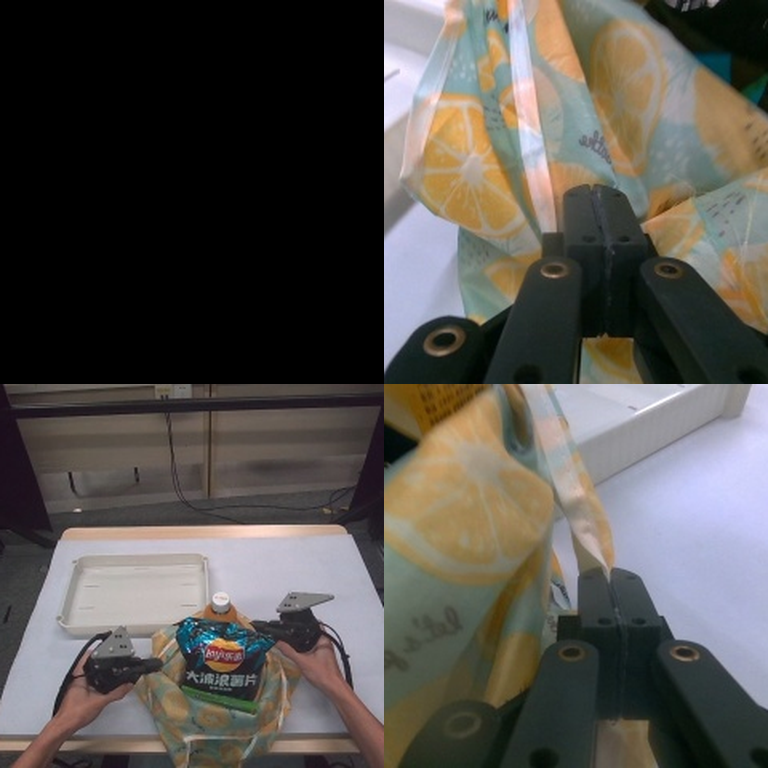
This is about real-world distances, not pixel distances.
Pixel (397, 202) is how far from pixel (399, 300)?
Answer: 2.0in
Checking: how far is pixel (480, 130) from my camera right now?
Answer: 4.2in
Estimate how far from the lens pixel (397, 202) is.
Answer: 6.5in
pixel (544, 125) vs pixel (402, 290), which is further away
Answer: pixel (402, 290)
What is the distance between the camera and pixel (469, 176)?
Answer: 4.1in
From the camera, how far is pixel (399, 300)?
Answer: 5.5in
Estimate the distance between the camera and pixel (402, 119).
Answer: 5.9in
Give an estimate of the distance between pixel (469, 176) and pixel (544, 125).
Answer: 1.1in
